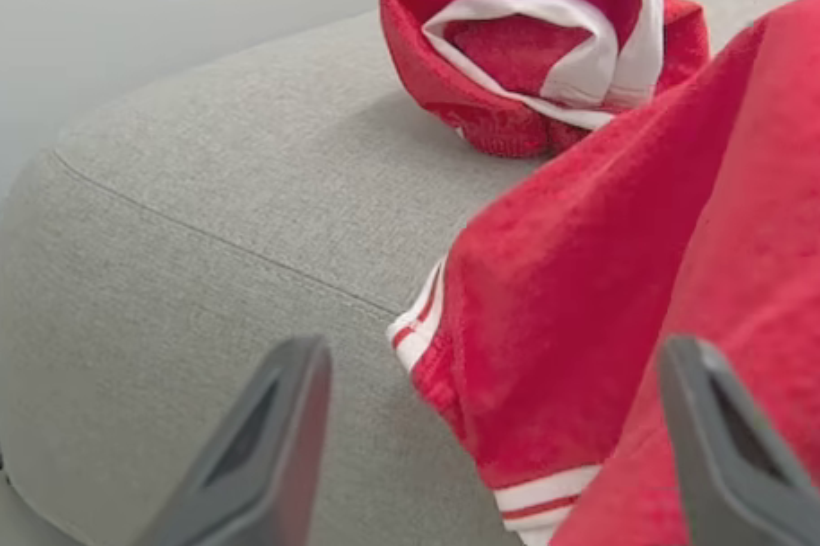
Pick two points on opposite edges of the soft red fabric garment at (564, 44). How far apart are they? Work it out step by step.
True size ≈ 15.3 cm
Edge pixels: (397, 70), (704, 24)
Size in the image = √((704 − 397)² + (70 − 24)²) = 310 px
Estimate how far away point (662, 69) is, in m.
0.439
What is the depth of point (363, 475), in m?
0.373
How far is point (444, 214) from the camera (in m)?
0.402
